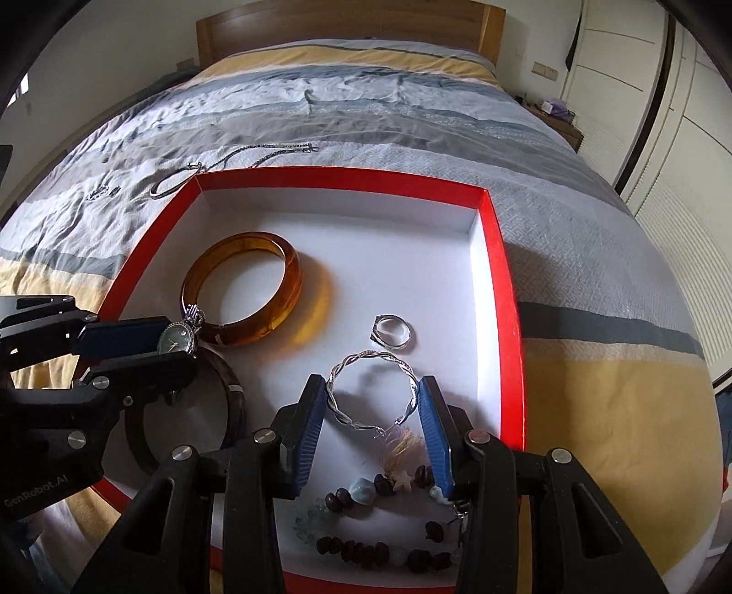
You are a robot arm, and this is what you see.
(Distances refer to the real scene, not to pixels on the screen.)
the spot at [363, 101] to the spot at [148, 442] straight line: 532 millimeters.
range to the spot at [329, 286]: 152 millimeters.
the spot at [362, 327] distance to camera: 140 millimeters.
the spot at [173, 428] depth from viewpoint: 103 millimeters.
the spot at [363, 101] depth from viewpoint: 392 millimeters.
